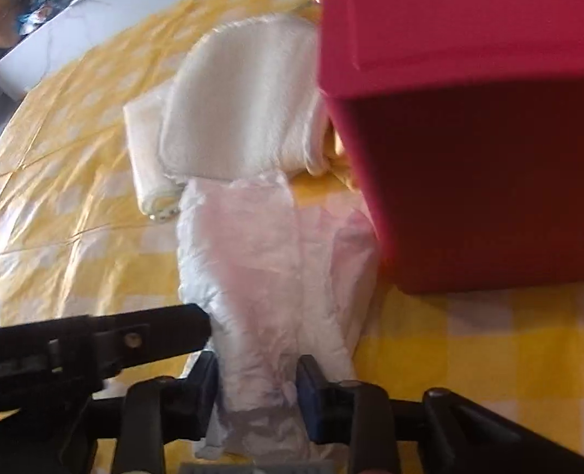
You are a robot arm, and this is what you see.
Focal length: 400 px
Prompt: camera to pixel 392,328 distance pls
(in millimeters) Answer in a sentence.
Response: The z-distance from the camera to pixel 392,328 is 181 millimeters.

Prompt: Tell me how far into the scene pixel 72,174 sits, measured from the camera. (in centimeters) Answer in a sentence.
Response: The estimated depth of pixel 72,174 from the camera is 36.4 centimeters.

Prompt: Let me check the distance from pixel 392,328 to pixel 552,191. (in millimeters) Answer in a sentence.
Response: Measured point to point, pixel 392,328 and pixel 552,191 are 95 millimeters apart.

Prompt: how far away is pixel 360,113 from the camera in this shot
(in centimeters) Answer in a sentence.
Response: From the lens, pixel 360,113 is about 10.5 centimeters away.

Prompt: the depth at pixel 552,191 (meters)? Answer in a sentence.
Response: Looking through the camera, pixel 552,191 is about 0.118 meters away.

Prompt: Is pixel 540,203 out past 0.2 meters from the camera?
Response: no

